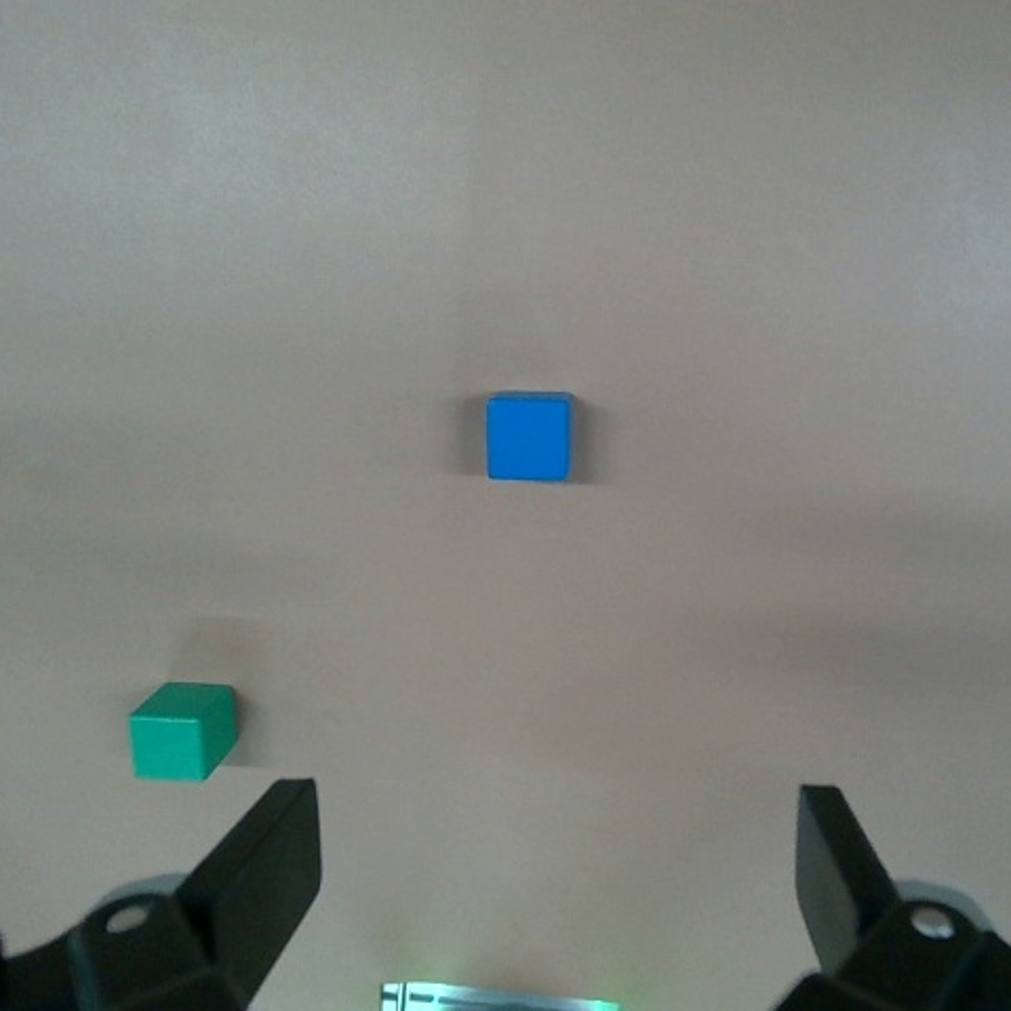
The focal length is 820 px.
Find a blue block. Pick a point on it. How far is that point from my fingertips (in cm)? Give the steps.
Where the fingertips would meet: pixel (566, 805), depth ≈ 16.4 cm
Blue block: pixel (527, 426), depth ≈ 49.5 cm
Ahead = object depth - fingertip depth = 49.5 - 16.4 = 33.1 cm
Right of the fingertips ≈ -4.5 cm
Down from the fingertips ≈ -11.0 cm
Straight-line distance = √(ahead² + right² + down²) = √(33.1² + (-4.5)² + (-11.0)²) = 35.2 cm
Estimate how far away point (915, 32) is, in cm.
48.4
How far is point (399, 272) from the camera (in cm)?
51.7
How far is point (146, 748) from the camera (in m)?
0.552
